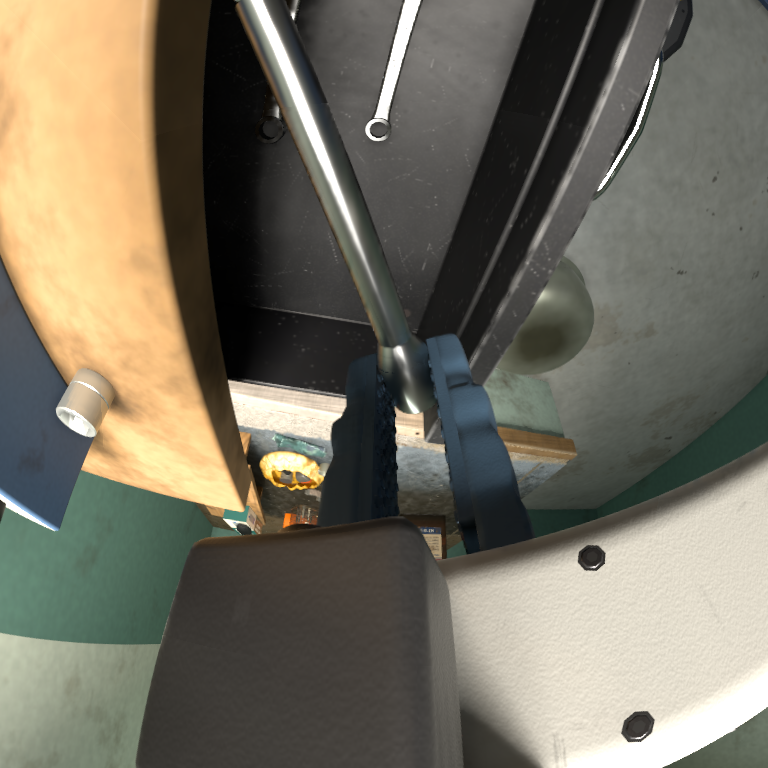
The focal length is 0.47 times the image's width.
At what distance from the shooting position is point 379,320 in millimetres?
105

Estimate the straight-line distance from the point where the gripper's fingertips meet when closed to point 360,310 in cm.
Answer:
18.7

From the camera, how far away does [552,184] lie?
0.404 ft

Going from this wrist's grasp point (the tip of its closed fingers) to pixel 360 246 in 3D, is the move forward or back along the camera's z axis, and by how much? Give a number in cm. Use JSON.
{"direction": "back", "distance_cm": 4.8}

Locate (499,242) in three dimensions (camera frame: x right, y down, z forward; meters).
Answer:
(0.059, -0.072, 0.167)

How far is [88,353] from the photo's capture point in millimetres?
138

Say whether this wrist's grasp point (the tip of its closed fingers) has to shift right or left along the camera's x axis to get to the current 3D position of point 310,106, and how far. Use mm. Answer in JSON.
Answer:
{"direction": "left", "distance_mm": 18}

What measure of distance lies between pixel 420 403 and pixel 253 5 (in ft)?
0.42

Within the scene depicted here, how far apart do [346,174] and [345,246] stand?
19mm

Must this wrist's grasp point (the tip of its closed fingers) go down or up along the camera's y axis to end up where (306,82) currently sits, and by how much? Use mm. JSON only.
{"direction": "up", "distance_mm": 64}

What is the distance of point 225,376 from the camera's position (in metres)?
0.20

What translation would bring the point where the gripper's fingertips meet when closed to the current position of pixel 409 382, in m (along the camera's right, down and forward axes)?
(0.007, 0.003, -0.018)

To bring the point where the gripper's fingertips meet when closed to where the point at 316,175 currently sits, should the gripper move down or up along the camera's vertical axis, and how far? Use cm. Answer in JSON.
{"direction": "up", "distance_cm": 4.6}

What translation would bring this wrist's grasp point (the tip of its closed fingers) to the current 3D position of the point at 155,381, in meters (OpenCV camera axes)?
(-0.114, 0.002, 0.017)

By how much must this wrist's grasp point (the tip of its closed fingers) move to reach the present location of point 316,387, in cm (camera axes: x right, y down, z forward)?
(-5.2, 0.6, 13.2)

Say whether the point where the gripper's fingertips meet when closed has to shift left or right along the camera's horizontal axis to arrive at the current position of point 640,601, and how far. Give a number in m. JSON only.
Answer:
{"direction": "right", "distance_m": 0.033}

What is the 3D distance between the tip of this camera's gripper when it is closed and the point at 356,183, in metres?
0.07

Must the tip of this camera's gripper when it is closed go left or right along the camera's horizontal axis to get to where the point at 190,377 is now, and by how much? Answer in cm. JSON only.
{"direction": "left", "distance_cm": 9.1}

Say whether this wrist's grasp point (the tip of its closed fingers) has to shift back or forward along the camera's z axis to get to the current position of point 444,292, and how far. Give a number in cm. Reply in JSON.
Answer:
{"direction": "forward", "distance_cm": 12.1}
